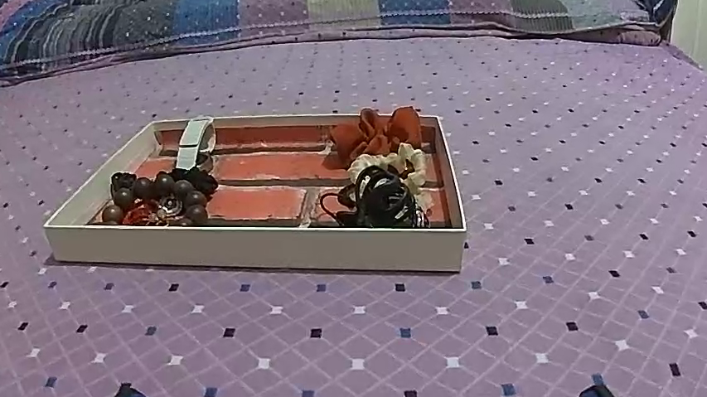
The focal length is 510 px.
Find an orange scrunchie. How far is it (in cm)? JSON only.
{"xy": [374, 134], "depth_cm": 50.8}
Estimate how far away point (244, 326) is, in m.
0.311
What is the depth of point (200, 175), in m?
0.461
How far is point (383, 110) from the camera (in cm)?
65.0
